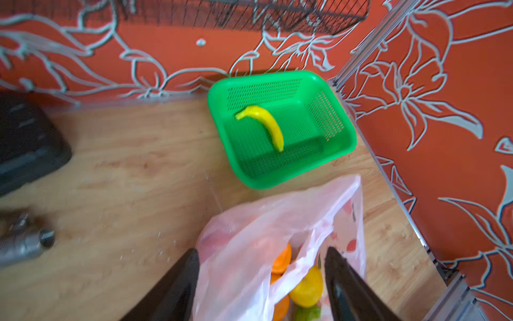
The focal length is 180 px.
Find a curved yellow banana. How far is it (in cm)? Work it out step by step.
Position in the image: (266, 122)
Edge pixels: (244, 109), (283, 139)
Size in the image = sqrt((283 - 244)^2 + (139 - 109)^2) = 49 px
Real size: about 13.4 cm
Distance = focal length * real size / size in the image = 180 * 13.4 / 49 = 49.2 cm
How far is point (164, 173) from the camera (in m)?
0.400
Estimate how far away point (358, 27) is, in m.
0.564
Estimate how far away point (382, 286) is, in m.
0.461
